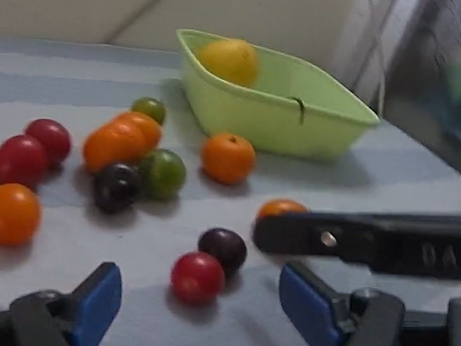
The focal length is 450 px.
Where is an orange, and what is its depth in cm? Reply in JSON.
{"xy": [226, 153], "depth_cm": 30.8}
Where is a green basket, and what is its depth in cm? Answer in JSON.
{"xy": [296, 110], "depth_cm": 35.3}
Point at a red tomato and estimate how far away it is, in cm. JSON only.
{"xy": [20, 159], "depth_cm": 22.7}
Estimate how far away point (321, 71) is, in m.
0.510
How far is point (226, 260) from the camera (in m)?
0.228
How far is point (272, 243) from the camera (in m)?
0.198
